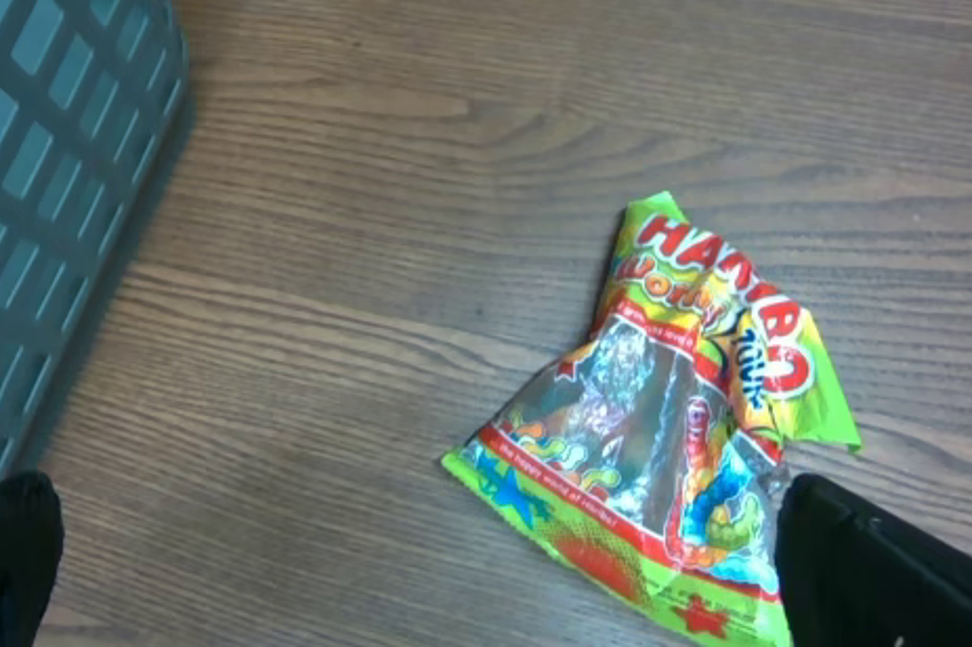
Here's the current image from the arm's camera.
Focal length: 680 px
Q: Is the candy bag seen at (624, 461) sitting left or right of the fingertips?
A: right
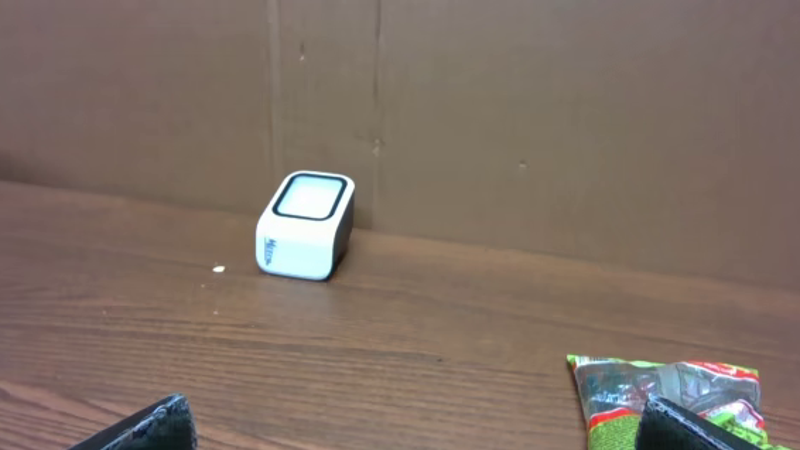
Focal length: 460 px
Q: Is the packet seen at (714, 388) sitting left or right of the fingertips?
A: right
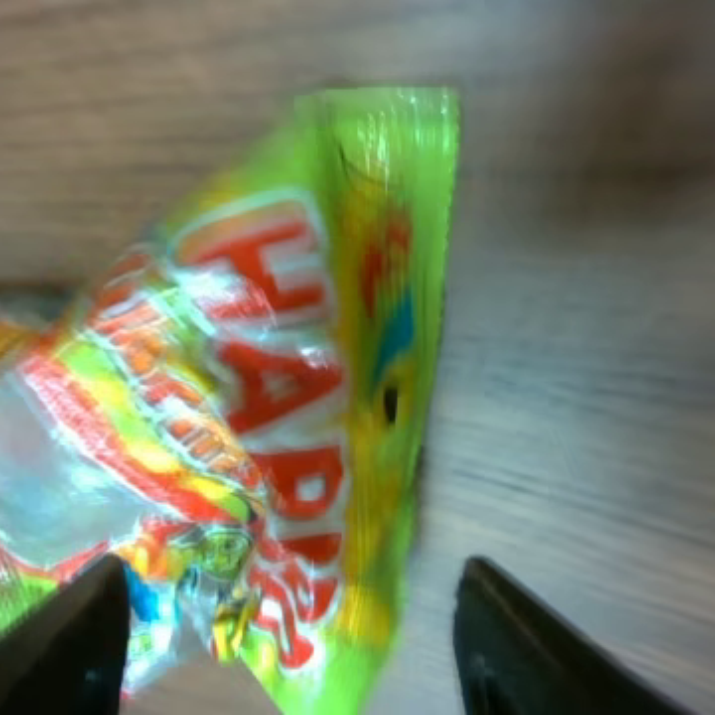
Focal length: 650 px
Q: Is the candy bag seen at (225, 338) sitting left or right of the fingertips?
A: left
